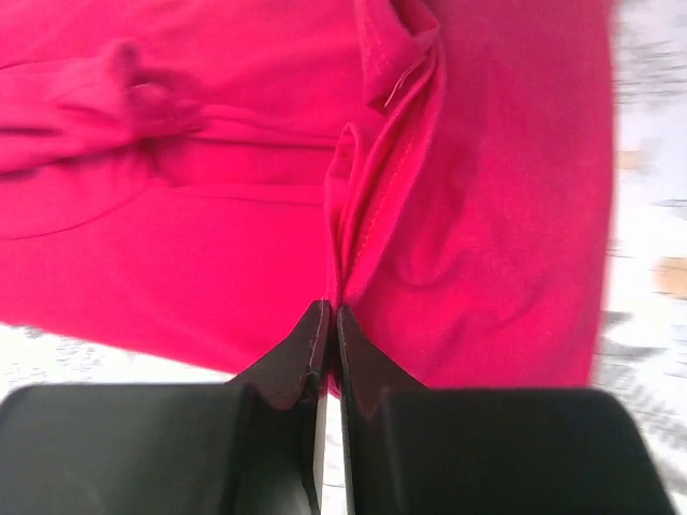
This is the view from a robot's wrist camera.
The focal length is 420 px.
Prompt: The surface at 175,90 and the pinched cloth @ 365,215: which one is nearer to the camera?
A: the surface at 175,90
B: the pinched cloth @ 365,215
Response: B

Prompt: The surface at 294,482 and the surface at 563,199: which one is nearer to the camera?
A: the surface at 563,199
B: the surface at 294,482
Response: B

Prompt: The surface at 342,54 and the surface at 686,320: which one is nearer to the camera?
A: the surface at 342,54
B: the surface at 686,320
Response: B

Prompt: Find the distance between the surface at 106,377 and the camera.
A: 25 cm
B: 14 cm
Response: A

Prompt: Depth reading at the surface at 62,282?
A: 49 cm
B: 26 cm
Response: B

